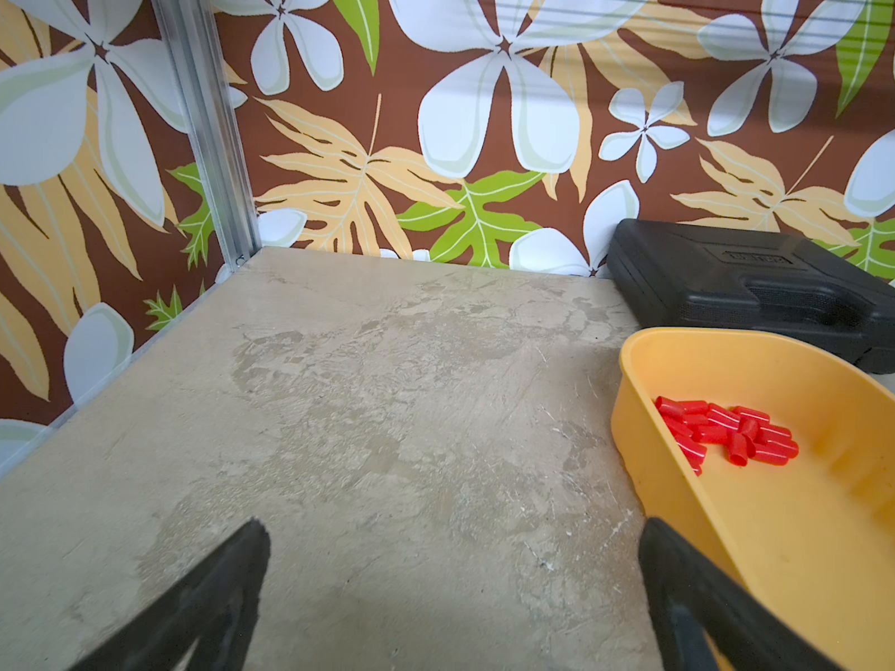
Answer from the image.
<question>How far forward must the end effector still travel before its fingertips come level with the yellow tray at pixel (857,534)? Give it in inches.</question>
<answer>3.3 in.</answer>
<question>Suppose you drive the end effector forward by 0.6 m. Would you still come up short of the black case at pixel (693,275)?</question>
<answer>No.</answer>
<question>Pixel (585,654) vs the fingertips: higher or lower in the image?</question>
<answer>Lower.</answer>
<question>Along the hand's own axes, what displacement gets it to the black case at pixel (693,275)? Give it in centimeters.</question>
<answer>Right by 21.6 cm; down by 2.6 cm; forward by 26.3 cm.</answer>
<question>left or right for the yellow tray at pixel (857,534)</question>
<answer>Right.</answer>
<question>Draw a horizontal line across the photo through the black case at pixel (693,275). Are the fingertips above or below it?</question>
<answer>Below.</answer>
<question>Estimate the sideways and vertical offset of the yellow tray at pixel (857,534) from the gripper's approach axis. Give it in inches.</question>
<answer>Right by 9.3 in; down by 4.5 in.</answer>
